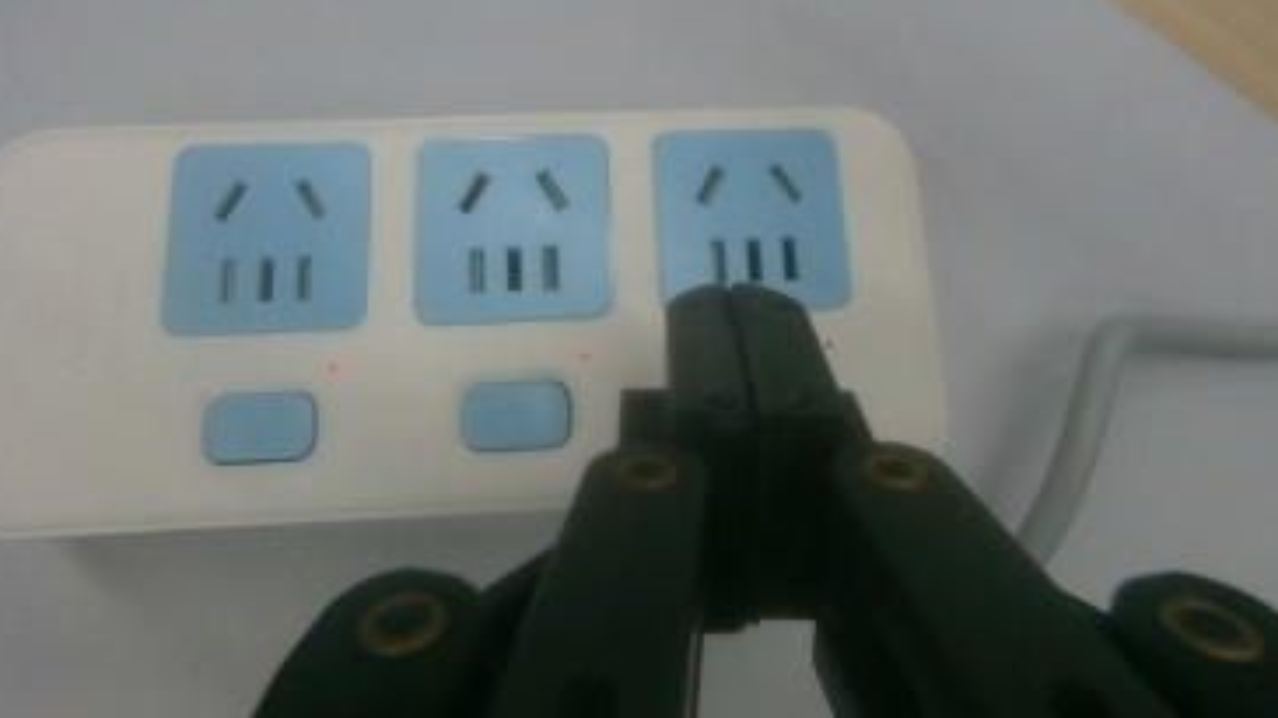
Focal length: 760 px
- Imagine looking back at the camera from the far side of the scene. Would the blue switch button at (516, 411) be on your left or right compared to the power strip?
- left
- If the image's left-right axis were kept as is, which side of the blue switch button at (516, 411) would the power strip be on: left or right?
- left
